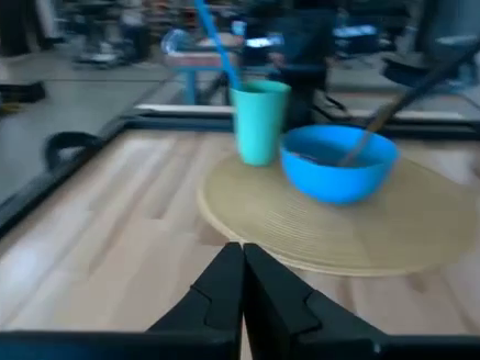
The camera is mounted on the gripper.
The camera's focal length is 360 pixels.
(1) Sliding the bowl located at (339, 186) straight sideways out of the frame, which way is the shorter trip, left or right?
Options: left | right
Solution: right
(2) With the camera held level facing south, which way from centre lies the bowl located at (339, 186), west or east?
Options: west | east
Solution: west
